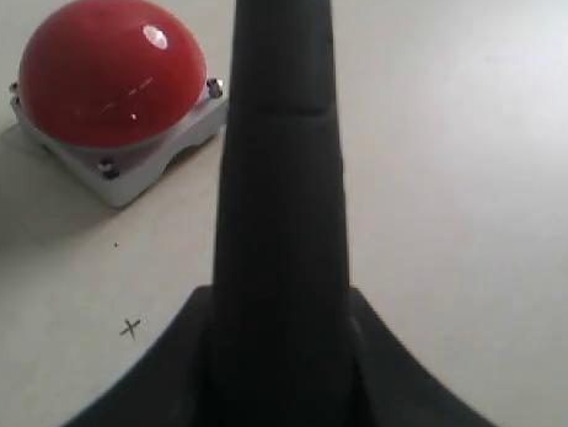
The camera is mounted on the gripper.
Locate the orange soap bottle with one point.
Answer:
Not in this picture
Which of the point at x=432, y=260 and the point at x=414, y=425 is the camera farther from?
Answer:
The point at x=432, y=260
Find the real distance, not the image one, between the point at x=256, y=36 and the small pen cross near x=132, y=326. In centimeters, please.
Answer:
Around 20.3 centimetres
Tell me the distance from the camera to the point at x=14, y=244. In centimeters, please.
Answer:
Around 29.5 centimetres
